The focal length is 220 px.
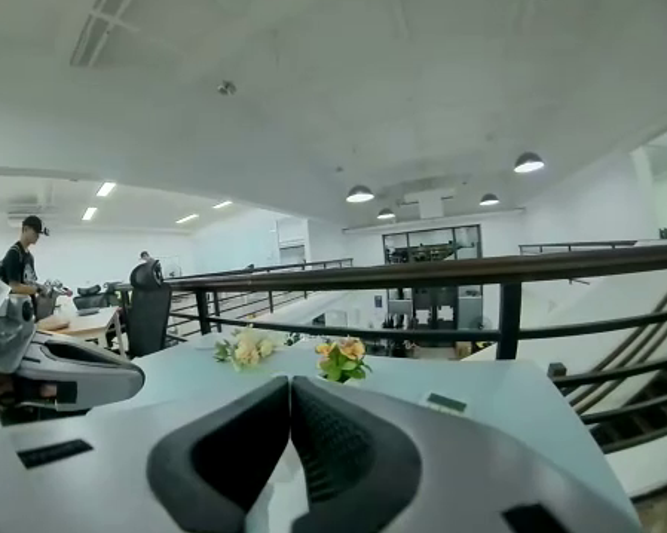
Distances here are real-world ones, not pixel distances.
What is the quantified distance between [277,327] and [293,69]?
9.688ft

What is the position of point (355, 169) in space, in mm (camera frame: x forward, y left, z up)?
(4907, -542, 2185)

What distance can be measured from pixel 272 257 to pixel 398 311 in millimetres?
4458

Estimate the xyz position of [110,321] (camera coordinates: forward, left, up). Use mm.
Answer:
(1206, 1719, -437)

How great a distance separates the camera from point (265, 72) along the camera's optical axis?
6.991 feet

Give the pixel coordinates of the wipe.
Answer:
(272,504)

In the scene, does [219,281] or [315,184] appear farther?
[315,184]

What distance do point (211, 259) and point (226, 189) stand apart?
2.867m

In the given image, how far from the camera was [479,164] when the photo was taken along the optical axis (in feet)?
15.117

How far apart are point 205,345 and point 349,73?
3.270 meters

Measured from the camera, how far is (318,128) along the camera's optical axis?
11.189 ft

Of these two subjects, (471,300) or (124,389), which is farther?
(471,300)

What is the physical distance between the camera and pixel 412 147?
4153 mm

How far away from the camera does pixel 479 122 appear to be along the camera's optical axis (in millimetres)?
3267

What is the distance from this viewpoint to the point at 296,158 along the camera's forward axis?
13.642 ft

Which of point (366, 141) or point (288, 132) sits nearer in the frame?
point (288, 132)

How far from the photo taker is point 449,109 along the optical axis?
3.027m

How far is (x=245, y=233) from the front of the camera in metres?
5.496
